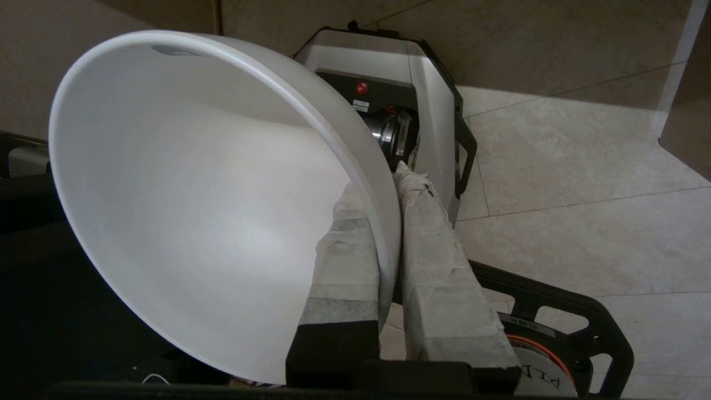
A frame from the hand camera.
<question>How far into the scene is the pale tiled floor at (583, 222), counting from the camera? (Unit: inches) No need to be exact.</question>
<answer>It's roughly 41 in from the lens.</answer>
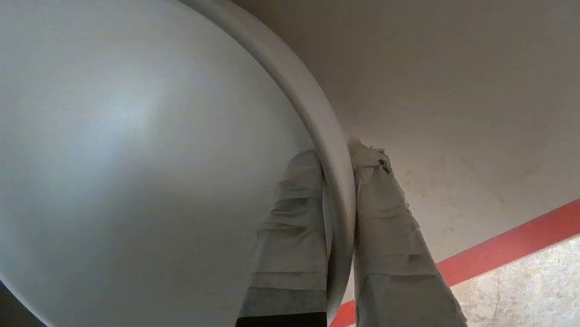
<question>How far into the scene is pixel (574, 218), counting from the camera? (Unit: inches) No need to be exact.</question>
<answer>It's roughly 4 in from the lens.</answer>
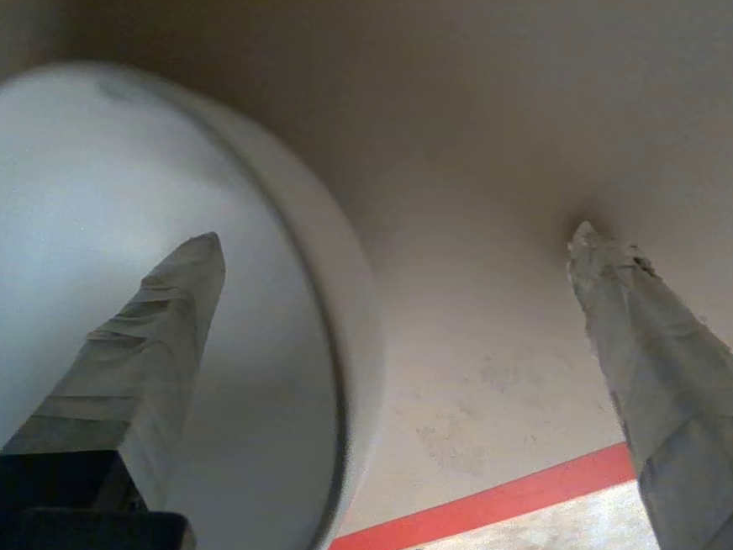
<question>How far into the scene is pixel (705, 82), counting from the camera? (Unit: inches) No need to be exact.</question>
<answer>It's roughly 4 in from the lens.</answer>
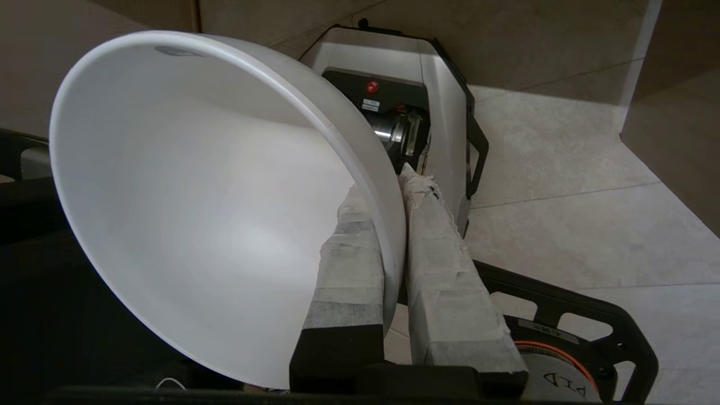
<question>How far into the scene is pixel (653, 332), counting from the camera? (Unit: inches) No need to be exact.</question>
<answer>It's roughly 44 in from the lens.</answer>
